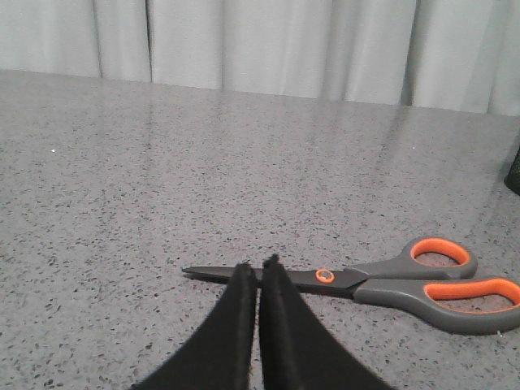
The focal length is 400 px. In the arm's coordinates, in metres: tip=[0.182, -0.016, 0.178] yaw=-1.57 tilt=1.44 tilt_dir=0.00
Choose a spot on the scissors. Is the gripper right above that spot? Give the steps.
Scissors: pixel (412, 286)
Where the gripper would land: below the image
Offset right in the image ~ 0.095 m
Offset up in the image ~ 0.086 m
Image right, in the arm's axes = (cos(yaw), sin(yaw)) = (cos(-1.57), sin(-1.57)) = (0.001, -1.000)
Image up, in the arm's axes = (-sin(yaw), cos(yaw)) = (1.000, 0.001)
Move = offset right * image right + offset up * image up = 0.095 * (0.001, -1.000) + 0.086 * (1.000, 0.001) = (0.086, -0.095) m
Goal = tip + move = (0.182, -0.016) + (0.086, -0.095) = (0.268, -0.111) m
Distance to move = sqrt(0.086**2 + (-0.095)**2) = 0.128 m
Lined up (within 0.02 m)? 0.128 >= 0.02, so no
